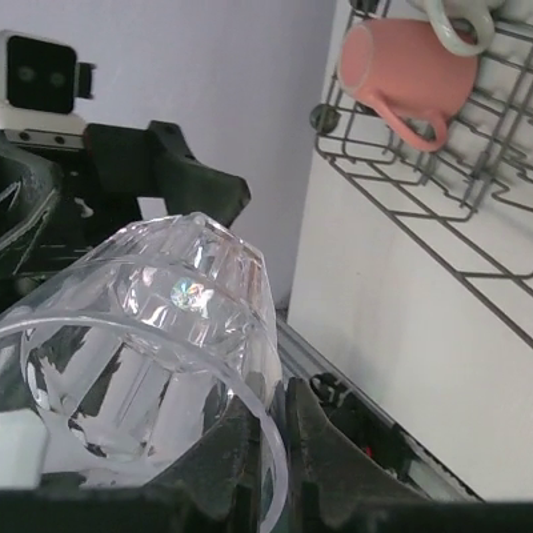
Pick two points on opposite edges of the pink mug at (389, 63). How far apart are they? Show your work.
Real span: about 12.1 cm
Edges: (347, 33), (456, 111)
Apparent span = sqrt((456 - 347)^2 + (111 - 33)^2) = 134 px
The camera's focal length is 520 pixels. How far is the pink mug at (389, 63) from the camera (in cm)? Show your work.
Distance from the camera = focal length * real span / apparent span = 520 * 12.1 / 134 = 47.0 cm
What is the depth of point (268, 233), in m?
0.848
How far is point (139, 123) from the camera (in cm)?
71.1
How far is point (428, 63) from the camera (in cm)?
44.4
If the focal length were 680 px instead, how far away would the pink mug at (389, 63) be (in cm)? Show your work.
Distance from the camera = focal length * real span / apparent span = 680 * 12.1 / 134 = 61.4 cm
